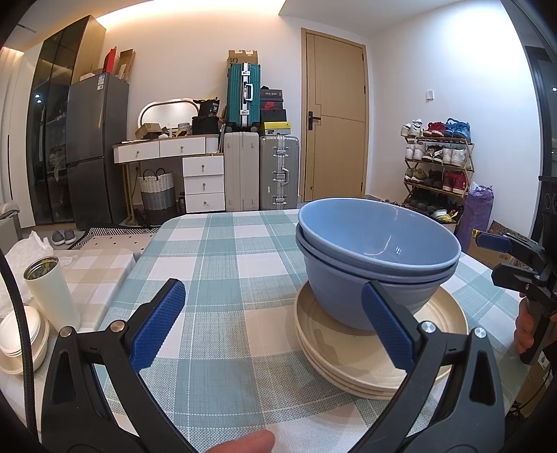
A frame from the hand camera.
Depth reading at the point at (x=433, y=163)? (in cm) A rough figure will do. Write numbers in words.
One hundred sixty-five centimetres.
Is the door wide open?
No, it's closed.
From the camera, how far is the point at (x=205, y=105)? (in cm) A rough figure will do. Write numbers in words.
Two hundred three centimetres.
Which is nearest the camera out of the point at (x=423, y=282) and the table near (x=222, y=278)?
The point at (x=423, y=282).
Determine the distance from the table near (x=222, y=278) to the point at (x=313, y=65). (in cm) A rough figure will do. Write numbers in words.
Three hundred twenty-two centimetres.
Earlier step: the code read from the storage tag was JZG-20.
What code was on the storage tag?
JZG-20
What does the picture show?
A room with blue bowls stacked on cream plates on a table in front, and suitcases, a door and a shoe rack behind.
